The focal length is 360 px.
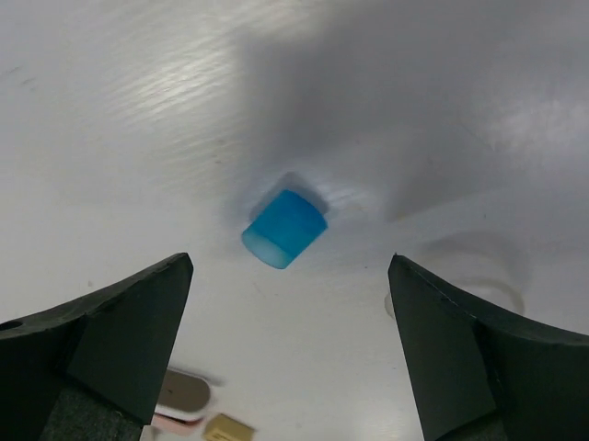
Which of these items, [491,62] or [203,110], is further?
[203,110]

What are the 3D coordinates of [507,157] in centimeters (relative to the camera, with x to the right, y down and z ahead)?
(8.1, -2.4, 14.2)

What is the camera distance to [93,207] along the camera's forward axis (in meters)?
0.177

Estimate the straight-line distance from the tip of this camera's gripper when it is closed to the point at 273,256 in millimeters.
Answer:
13

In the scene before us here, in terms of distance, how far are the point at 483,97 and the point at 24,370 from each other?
151mm

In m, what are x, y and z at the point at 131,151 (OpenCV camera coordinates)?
(-0.076, -0.029, 0.158)

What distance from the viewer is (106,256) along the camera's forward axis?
0.194 m

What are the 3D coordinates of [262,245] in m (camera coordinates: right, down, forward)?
(-0.018, 0.012, 0.159)

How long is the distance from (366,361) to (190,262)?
12.8cm

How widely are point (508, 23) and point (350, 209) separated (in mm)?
88

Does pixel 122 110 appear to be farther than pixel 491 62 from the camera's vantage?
Yes

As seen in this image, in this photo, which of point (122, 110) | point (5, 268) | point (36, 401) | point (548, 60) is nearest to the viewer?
point (36, 401)

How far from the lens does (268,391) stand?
247 mm

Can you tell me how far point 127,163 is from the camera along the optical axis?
0.162m

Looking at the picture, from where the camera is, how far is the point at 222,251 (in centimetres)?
18.3

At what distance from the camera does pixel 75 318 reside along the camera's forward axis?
0.267ft

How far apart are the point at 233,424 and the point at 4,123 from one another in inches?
9.50

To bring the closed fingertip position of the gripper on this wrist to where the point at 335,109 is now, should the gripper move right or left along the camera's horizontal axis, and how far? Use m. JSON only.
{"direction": "right", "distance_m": 0.018}

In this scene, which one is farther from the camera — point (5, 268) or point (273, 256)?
point (5, 268)

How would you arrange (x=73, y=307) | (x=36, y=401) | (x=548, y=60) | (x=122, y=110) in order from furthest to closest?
(x=122, y=110)
(x=548, y=60)
(x=73, y=307)
(x=36, y=401)

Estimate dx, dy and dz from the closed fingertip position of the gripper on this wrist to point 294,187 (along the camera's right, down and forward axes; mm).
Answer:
(2, -32, 10)

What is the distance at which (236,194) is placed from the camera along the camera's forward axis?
0.164m

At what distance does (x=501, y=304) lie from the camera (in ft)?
0.593

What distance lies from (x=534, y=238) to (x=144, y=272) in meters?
0.162

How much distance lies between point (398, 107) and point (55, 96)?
139 millimetres

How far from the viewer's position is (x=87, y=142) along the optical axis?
0.158m

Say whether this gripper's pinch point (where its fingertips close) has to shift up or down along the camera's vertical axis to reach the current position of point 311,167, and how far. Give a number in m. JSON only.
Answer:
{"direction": "up", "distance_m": 0.040}
